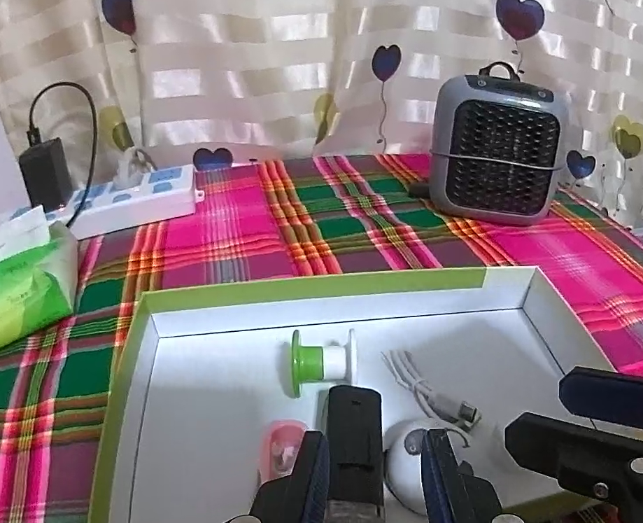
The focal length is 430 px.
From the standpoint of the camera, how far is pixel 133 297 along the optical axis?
0.286m

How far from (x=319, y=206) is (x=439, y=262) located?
0.425 ft

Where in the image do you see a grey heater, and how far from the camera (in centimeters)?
(497, 170), 34.2 centimeters

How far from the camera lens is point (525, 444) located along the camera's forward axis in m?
0.111

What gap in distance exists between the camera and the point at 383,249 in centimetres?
33.3

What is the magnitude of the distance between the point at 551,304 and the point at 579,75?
0.410 m

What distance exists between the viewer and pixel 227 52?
40.6 centimetres

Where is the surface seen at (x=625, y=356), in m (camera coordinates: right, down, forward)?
(0.200, 0.056, 0.227)

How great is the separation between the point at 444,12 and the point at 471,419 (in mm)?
445

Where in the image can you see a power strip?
(129,201)

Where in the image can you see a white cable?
[430,394]

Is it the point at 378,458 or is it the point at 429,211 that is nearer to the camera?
the point at 378,458

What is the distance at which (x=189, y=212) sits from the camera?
39.0cm

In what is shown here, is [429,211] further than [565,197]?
No

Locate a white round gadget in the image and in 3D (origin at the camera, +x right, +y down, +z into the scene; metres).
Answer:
[407,475], at (0.034, 0.085, 0.155)

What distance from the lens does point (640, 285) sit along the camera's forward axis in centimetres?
29.7

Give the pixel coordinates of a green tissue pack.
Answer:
(0, 293)

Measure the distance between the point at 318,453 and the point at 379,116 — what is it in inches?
18.06

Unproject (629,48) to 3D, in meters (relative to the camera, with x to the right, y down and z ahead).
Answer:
(0.430, -0.342, 0.460)

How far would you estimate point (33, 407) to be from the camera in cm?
20.1

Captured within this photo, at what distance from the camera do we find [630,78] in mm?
487

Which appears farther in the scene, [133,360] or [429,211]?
[429,211]
